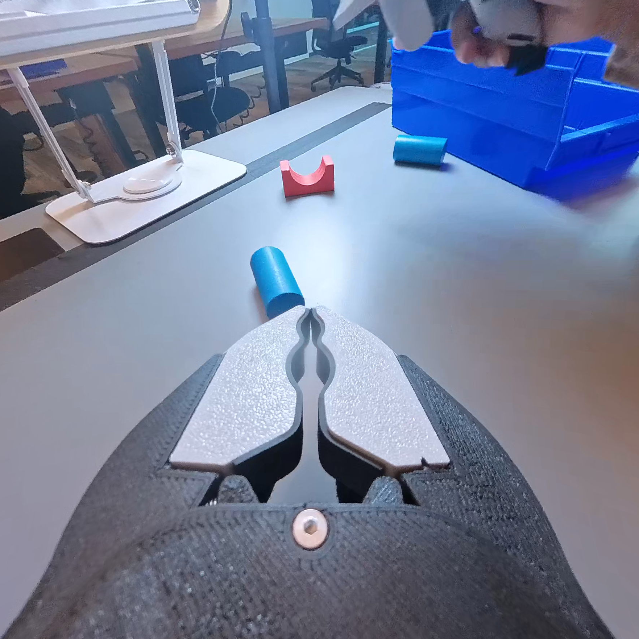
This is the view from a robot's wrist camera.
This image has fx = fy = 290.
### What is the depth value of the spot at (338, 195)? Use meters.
It's 0.354 meters away.

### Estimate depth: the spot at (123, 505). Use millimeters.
I'd estimate 54 millimeters.

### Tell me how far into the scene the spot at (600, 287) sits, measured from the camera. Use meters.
Around 0.230 meters.

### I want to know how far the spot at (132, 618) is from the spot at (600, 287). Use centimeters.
My estimate is 31.3 centimeters.

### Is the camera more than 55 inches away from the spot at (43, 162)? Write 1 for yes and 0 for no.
1

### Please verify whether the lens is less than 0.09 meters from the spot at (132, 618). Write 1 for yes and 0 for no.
1

